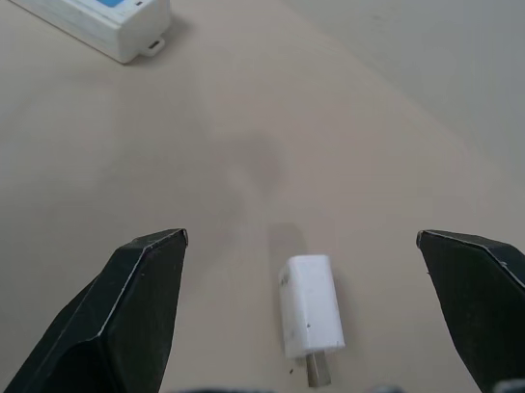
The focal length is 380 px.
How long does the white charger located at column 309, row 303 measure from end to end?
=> 65 millimeters.
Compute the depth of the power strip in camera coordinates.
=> 249 millimeters.
